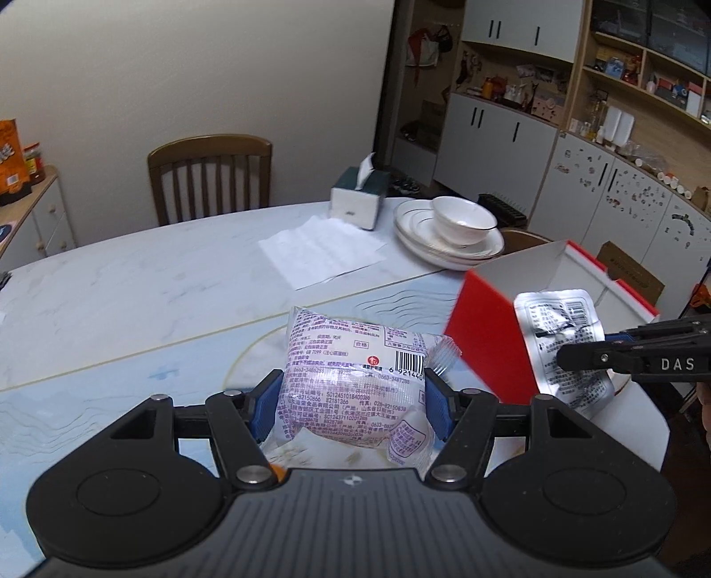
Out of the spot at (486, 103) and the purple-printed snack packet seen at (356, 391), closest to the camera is the purple-printed snack packet seen at (356, 391).
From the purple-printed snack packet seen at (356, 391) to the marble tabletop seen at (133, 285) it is 431 mm.
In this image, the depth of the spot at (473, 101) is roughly 2039 mm.
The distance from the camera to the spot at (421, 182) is 2819 mm.
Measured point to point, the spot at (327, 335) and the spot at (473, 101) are 2567 mm apart.
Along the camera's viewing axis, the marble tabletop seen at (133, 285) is 410 mm out.
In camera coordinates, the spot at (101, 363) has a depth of 302 mm.
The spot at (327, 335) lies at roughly 138 mm from the camera.
